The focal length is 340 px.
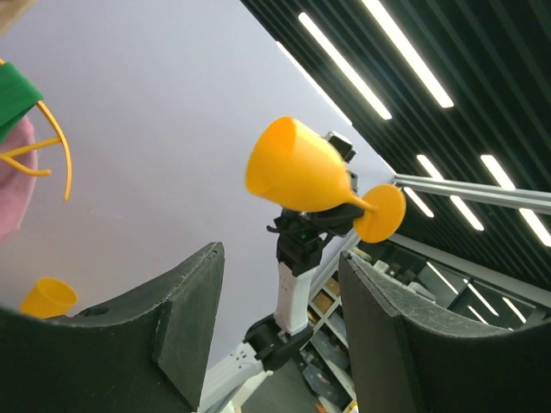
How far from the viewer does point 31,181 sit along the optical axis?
389 mm

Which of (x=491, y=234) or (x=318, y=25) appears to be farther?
(x=491, y=234)

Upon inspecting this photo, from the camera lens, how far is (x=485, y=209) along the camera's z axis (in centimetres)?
340.1

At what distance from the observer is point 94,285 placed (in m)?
0.84

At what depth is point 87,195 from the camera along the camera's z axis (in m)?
0.80

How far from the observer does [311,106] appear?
925 mm

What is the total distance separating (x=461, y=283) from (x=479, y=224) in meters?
1.15

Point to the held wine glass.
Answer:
(301, 172)

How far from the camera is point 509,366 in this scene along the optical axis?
0.04 m

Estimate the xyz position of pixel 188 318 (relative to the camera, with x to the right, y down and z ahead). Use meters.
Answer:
(-0.027, 0.031, 0.096)

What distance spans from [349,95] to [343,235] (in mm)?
3117

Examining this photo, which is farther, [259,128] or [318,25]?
[318,25]

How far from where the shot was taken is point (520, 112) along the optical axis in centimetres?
208.3

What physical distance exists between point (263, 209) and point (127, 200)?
0.35 meters

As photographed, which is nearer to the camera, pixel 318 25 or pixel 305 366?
pixel 318 25

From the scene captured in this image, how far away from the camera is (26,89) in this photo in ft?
1.13

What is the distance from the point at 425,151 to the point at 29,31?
3.13 m

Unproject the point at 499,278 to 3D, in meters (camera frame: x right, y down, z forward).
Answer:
(2.775, 0.871, 4.213)
